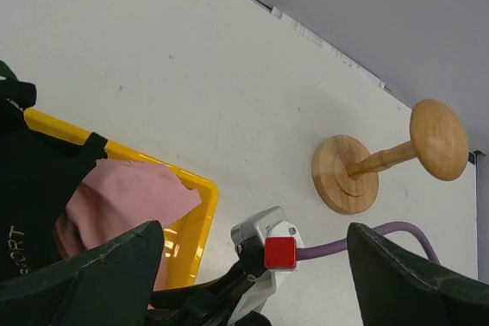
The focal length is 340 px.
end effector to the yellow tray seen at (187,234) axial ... 6.8 inches
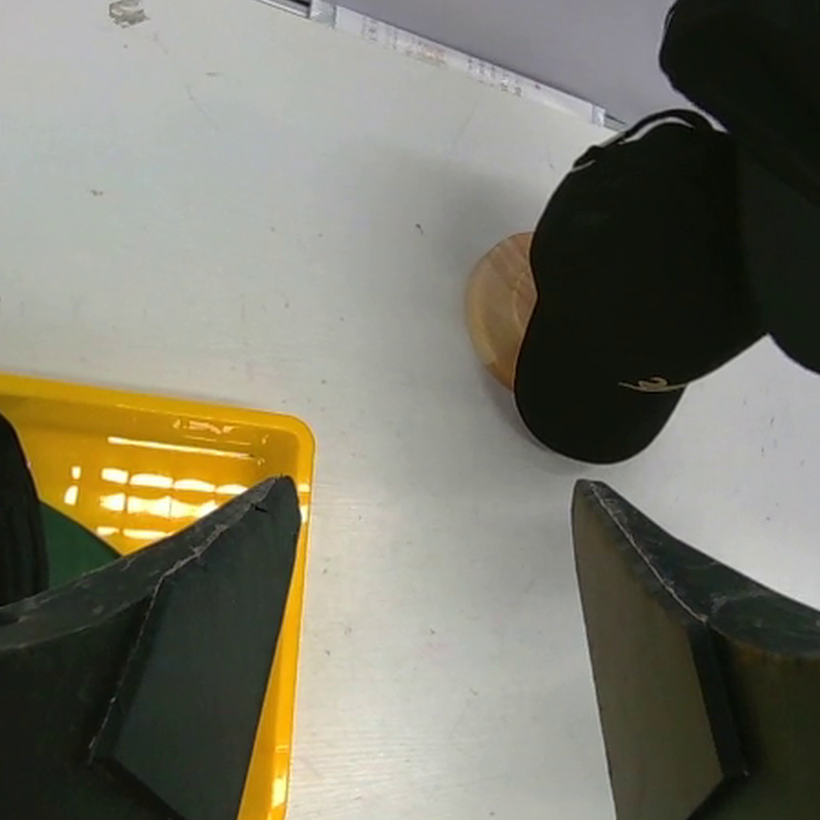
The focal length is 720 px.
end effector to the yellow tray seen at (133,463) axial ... 7.2 inches
